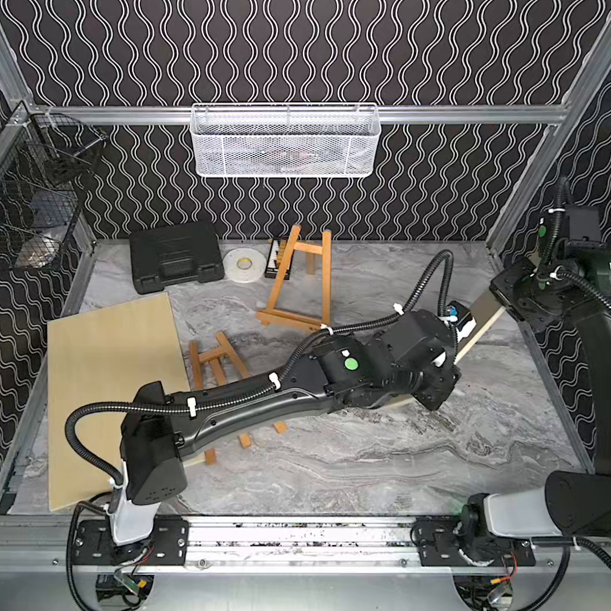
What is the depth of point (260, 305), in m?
1.084
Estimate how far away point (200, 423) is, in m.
0.447
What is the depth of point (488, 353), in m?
1.009
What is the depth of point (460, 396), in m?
0.945
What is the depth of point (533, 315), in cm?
63.7
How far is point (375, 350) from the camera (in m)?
0.534
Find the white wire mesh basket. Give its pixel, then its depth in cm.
(307, 136), 61.1 cm
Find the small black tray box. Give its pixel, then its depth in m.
(270, 271), 1.143 m
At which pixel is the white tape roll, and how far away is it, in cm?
(241, 264), 117.9 cm
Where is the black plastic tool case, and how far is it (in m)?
(160, 257), 1.120 m
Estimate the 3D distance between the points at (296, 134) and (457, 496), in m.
0.725
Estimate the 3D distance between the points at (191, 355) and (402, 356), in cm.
58.7
